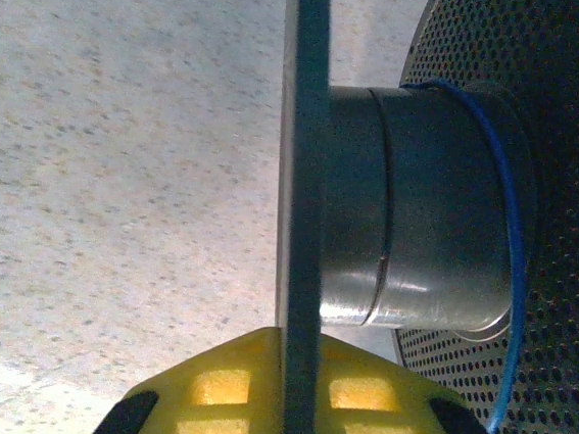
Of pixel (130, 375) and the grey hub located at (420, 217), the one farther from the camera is pixel (130, 375).
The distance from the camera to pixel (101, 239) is 22.9 cm.
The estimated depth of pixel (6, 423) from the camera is 22.8 cm.
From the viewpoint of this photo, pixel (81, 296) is 23.1 cm away.
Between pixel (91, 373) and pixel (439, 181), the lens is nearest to pixel (439, 181).
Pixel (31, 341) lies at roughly 22.3 cm from the camera.
